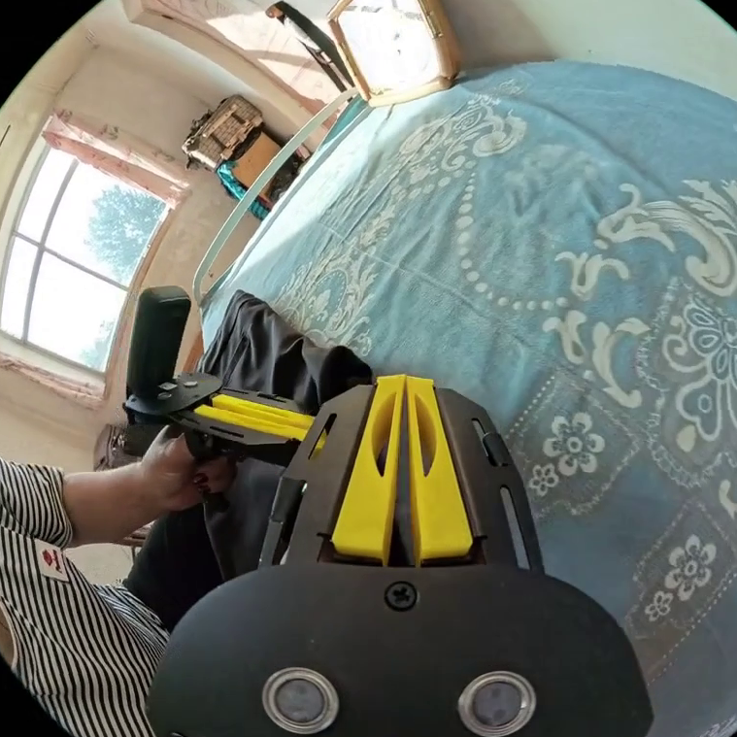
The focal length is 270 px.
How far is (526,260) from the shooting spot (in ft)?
0.661

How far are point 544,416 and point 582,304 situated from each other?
0.296ft

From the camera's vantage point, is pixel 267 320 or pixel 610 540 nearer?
pixel 610 540

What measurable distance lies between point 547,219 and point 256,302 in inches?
17.99

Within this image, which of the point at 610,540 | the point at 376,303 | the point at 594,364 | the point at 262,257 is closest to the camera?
the point at 610,540

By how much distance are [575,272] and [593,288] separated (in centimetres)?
2.1

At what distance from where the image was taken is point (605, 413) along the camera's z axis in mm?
131

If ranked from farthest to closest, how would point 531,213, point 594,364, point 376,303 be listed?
point 376,303
point 531,213
point 594,364

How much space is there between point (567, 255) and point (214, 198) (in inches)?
132.07

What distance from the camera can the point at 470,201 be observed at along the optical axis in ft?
0.875

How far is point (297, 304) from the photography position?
0.441 metres

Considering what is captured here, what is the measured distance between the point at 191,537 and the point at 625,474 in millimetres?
620

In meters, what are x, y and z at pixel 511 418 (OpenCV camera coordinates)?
(0.100, 0.034, 0.173)

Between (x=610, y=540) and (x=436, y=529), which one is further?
(x=610, y=540)

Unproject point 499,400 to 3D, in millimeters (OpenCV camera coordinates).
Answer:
(96, 23, 184)

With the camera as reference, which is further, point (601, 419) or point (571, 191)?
point (571, 191)

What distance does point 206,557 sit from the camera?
39.0cm

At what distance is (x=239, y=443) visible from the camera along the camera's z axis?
6.51 inches

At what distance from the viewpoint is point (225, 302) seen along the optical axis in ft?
2.476

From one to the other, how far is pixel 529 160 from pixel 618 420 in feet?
0.971

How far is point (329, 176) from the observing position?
0.601 m

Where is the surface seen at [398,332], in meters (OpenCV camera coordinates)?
(0.030, -0.036, 0.273)

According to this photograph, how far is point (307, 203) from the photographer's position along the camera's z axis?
614mm
